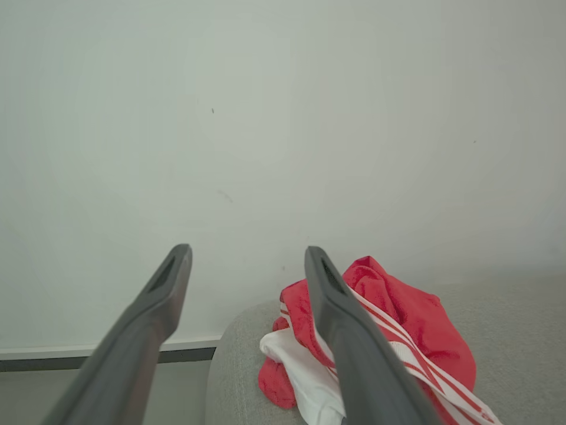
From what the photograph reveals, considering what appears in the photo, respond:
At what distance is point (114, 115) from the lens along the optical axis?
48.6cm

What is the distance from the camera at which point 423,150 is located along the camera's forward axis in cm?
62.6

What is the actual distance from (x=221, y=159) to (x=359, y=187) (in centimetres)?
29.0

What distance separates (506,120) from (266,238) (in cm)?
55.2

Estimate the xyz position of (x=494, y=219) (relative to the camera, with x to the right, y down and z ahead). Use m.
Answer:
(0.494, 0.017, 0.720)

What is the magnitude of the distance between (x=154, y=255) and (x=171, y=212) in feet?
0.336

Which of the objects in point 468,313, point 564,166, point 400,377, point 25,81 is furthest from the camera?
point 564,166

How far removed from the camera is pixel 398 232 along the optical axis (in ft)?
2.234

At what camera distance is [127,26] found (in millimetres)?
452

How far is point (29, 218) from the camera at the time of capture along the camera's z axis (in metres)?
0.499

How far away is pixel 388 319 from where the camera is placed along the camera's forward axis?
244 mm

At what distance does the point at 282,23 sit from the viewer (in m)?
0.502

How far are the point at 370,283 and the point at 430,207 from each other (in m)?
0.455

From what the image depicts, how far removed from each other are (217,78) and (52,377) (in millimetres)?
758

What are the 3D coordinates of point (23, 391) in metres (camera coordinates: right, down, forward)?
(-0.583, 0.403, 0.544)

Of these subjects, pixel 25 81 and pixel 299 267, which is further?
pixel 299 267

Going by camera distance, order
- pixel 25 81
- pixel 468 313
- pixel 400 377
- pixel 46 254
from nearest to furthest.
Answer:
pixel 400 377
pixel 468 313
pixel 25 81
pixel 46 254

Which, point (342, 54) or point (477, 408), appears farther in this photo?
point (342, 54)

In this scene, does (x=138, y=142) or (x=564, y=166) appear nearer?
(x=138, y=142)

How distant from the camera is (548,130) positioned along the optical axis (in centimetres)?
67.1

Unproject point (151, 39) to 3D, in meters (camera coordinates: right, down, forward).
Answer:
(-0.214, -0.282, 0.466)

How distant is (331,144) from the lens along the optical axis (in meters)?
0.585

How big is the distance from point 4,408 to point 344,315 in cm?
83.7
